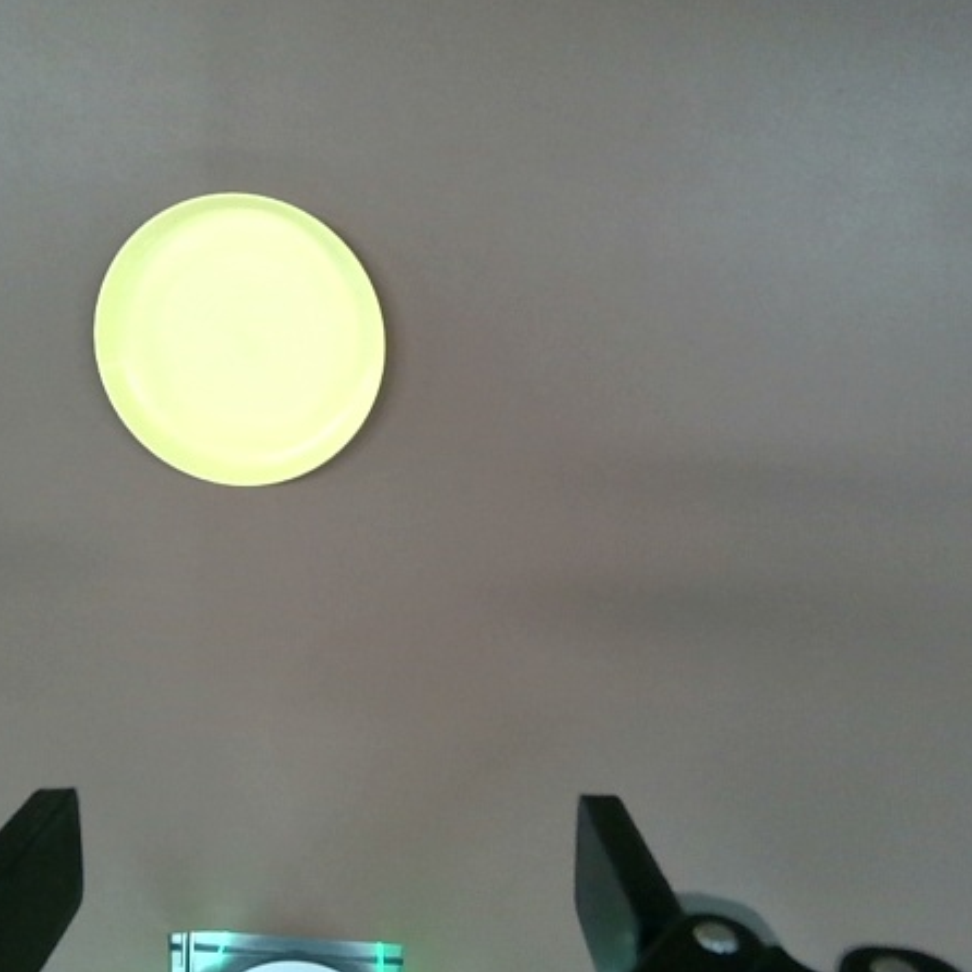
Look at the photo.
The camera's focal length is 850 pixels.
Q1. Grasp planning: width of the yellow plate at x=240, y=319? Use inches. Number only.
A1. 7.2

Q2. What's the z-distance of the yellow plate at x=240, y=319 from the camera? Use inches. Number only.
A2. 21.4

